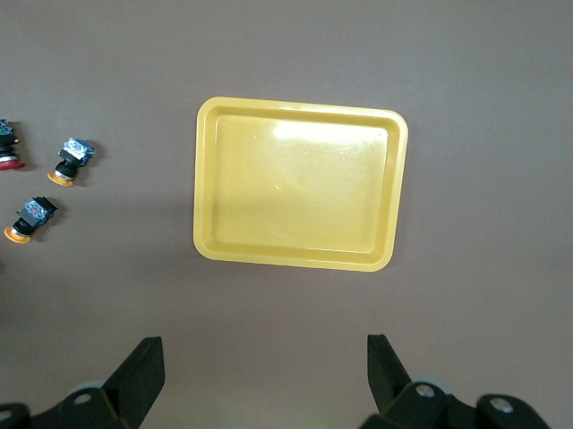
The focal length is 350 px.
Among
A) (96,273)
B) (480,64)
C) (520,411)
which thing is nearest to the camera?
(520,411)

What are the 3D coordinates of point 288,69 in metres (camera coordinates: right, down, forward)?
(0.000, -0.237, 0.556)

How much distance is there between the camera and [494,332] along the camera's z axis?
62.4cm

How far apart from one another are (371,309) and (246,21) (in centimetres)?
53.0

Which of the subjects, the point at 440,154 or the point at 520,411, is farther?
the point at 440,154

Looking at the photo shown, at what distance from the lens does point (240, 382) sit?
2.131 feet

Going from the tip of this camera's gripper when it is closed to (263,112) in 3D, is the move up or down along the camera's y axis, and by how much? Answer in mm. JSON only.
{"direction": "up", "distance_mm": 226}

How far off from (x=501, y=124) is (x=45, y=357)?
36.12 inches

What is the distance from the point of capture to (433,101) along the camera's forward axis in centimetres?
55.9

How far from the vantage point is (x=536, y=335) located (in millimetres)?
623

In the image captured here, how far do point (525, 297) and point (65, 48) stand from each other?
89.0 centimetres

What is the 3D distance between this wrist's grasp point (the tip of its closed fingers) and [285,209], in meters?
0.44

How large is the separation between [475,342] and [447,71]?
1.569 ft

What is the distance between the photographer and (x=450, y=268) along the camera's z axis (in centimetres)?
60.6

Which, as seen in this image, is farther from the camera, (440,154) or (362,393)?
(362,393)

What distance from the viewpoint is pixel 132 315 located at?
0.63 metres

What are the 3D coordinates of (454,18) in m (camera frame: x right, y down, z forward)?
(0.260, -0.311, 0.538)

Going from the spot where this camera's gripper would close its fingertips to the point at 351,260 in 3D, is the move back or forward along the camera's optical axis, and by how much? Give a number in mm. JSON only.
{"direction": "forward", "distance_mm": 424}

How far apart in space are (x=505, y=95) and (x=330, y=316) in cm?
47.3

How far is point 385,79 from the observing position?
0.56 metres

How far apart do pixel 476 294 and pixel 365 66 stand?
43.9 cm

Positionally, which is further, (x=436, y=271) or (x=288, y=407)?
(x=288, y=407)

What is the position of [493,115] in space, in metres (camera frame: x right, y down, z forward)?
(0.335, -0.164, 0.561)

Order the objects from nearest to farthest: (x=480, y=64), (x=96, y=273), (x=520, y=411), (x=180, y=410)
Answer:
(x=520, y=411) < (x=480, y=64) < (x=96, y=273) < (x=180, y=410)

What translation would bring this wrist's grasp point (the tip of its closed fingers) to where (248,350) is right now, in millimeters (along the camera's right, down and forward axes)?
(-63, 190, 475)

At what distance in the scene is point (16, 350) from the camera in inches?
25.55

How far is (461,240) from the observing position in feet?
1.96
